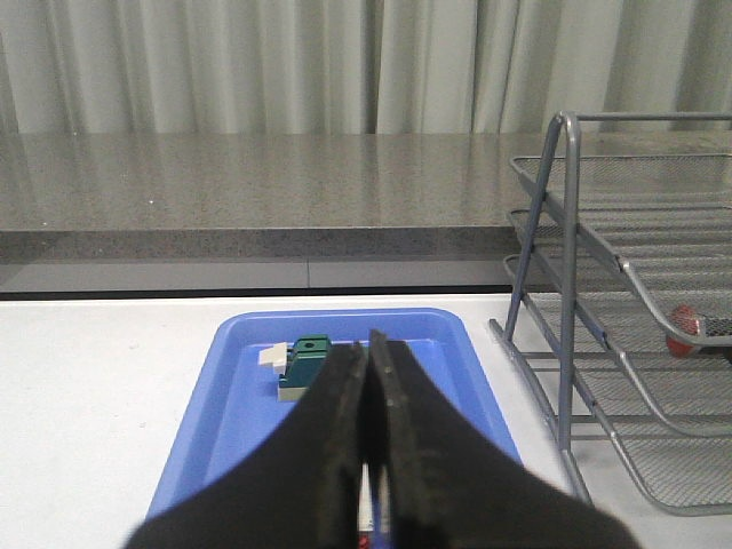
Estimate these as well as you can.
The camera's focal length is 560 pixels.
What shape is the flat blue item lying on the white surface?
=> Rectangle with rounded corners
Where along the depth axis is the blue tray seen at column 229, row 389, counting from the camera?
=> 54.0 cm
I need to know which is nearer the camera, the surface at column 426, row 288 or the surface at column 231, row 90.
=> The surface at column 426, row 288
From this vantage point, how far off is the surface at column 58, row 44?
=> 116.6 cm
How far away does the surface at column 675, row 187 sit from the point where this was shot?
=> 62.0 cm
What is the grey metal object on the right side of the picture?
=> It is a wire rack with several mesh shelves.
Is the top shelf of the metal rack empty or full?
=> Empty
